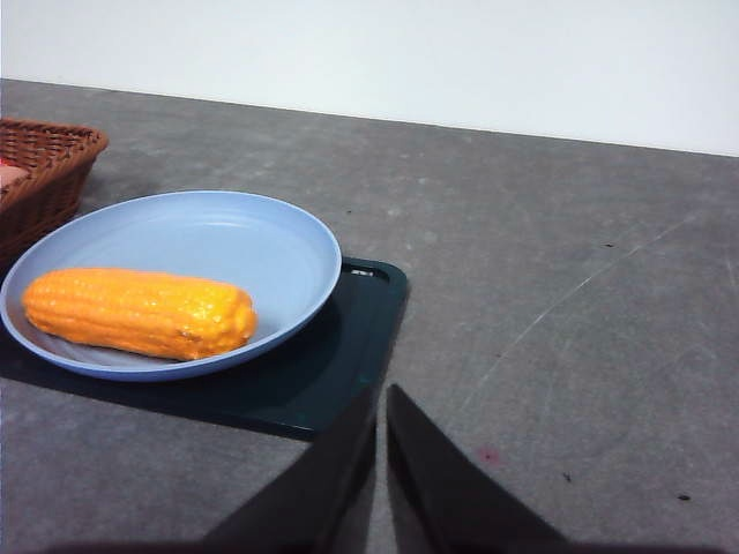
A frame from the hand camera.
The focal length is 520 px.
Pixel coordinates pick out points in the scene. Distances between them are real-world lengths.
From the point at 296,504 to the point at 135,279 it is 9.9 in.
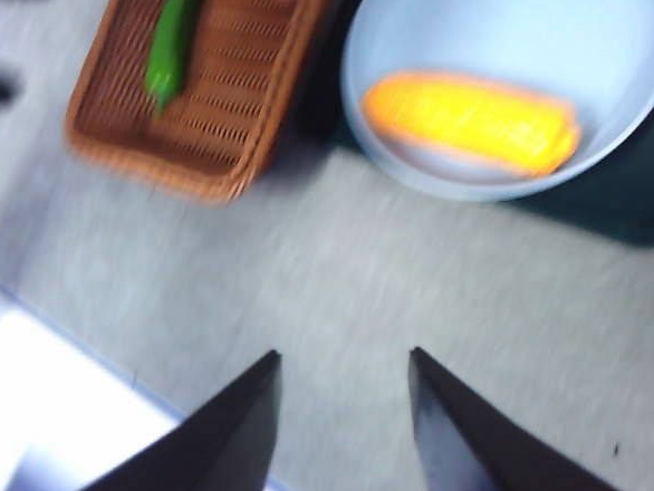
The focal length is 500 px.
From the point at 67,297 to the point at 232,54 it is 10.5 in.
